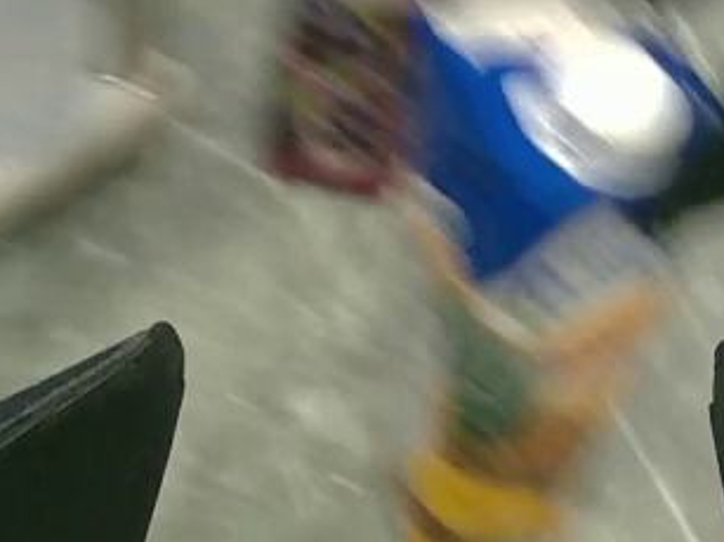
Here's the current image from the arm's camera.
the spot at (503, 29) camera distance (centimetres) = 23.0
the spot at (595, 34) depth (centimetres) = 23.0
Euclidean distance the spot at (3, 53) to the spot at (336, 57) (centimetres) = 13.8
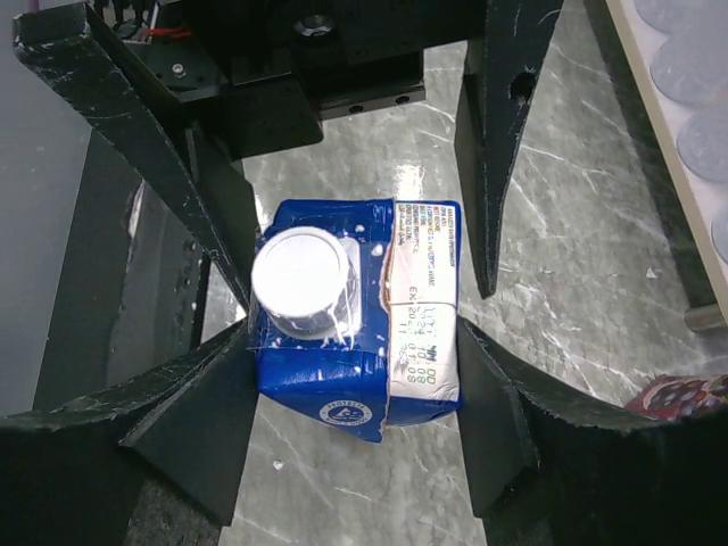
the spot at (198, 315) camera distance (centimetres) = 38.5
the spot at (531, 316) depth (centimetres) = 40.8
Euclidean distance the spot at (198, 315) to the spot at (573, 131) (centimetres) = 41.4
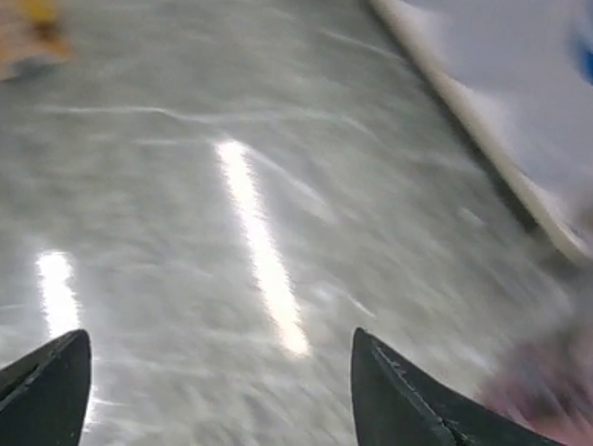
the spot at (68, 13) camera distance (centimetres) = 52.0
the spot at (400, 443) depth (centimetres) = 9.9
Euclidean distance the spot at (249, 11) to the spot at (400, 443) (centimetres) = 48.7
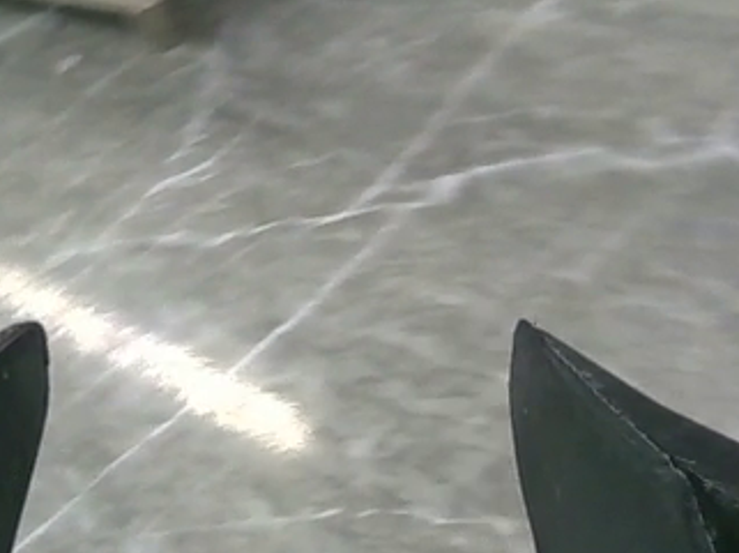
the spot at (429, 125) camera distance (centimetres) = 48.0
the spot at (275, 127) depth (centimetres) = 48.7
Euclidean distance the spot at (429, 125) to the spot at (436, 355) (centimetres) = 12.5
